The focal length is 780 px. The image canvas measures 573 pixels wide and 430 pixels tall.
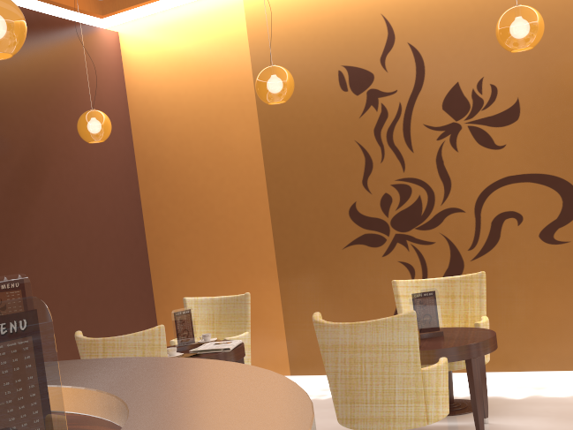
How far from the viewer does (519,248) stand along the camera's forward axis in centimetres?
657

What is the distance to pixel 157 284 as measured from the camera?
8229 millimetres

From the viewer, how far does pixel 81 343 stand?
519cm

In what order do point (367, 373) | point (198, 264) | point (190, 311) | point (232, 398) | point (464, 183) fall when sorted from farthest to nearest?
point (198, 264)
point (464, 183)
point (190, 311)
point (367, 373)
point (232, 398)

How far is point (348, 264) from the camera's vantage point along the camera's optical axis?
725 cm

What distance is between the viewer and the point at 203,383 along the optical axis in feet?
8.22

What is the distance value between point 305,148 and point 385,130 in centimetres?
79

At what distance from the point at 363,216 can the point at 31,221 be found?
2955 millimetres

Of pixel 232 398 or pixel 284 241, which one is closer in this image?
pixel 232 398

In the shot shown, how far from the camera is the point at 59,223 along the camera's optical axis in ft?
23.2

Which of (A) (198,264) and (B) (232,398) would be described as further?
(A) (198,264)

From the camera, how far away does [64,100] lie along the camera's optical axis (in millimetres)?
7385

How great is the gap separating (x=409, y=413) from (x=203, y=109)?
4.39 metres

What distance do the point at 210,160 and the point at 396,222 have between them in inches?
79.7

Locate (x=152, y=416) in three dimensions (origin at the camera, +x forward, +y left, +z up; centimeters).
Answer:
(212, 37, -56)

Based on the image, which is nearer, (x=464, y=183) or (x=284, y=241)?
(x=464, y=183)

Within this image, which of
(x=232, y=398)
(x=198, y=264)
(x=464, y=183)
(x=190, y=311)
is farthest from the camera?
(x=198, y=264)

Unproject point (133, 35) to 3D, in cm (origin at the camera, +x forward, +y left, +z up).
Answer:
(820, 159, 186)

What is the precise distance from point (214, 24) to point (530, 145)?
3227mm

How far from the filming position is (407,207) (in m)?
6.98

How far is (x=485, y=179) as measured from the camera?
263 inches

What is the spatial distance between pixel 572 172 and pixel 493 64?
1084 mm

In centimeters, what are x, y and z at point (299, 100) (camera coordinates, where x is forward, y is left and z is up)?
(740, -12, 107)
